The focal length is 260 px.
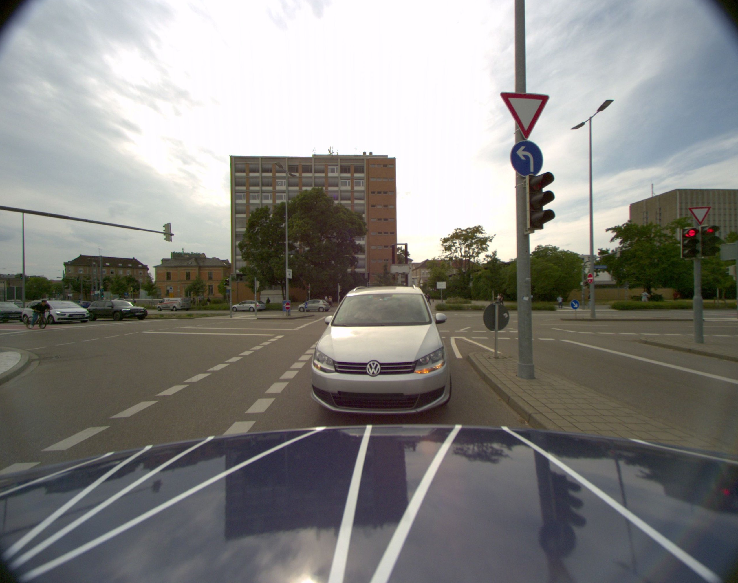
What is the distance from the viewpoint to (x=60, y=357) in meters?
7.96

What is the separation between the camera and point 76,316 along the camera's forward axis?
59.7 ft

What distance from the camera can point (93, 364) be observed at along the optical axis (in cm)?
708

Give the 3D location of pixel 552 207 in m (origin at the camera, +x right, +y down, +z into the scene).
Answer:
(2.66, -1.22, 3.85)

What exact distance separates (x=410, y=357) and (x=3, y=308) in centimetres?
3498

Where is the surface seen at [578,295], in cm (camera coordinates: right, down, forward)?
(3708, 83, 4662)

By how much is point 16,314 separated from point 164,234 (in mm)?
16324

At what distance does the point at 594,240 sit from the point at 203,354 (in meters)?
20.9

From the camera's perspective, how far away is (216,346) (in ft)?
29.5

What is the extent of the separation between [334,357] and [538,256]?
40.1 meters

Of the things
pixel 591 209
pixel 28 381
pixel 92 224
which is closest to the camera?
pixel 28 381

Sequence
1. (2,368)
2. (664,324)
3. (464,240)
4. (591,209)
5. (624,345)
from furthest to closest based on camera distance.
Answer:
(464,240) → (591,209) → (664,324) → (624,345) → (2,368)

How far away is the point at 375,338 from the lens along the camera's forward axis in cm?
366

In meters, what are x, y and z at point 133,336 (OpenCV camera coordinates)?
(-10.44, 2.01, 11.69)

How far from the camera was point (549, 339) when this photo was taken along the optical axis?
9.18 m

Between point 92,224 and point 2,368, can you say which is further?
point 92,224

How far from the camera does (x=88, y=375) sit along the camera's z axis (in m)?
5.98

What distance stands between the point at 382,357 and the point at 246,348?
6.84 m

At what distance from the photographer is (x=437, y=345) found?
3379mm

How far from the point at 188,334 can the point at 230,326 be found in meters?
3.75

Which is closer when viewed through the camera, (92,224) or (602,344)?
(602,344)

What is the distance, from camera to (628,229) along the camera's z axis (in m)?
36.3

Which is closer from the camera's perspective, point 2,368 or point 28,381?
point 28,381
